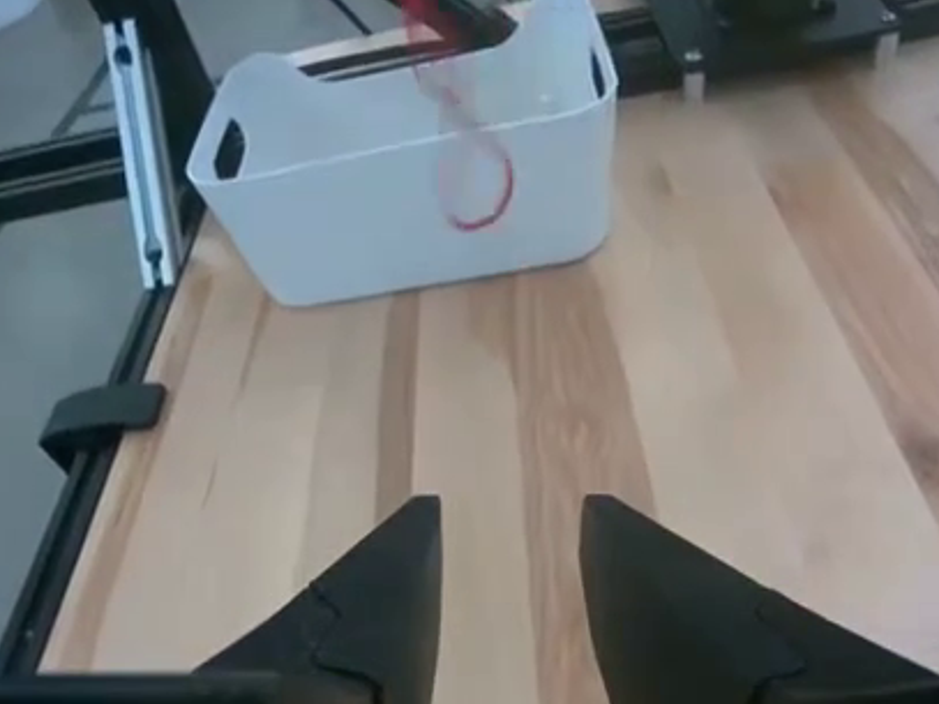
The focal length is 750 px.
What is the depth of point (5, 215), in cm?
52.0
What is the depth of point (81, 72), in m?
3.043
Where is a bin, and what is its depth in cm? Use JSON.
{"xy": [370, 183], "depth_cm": 32.5}
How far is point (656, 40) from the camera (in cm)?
45.9
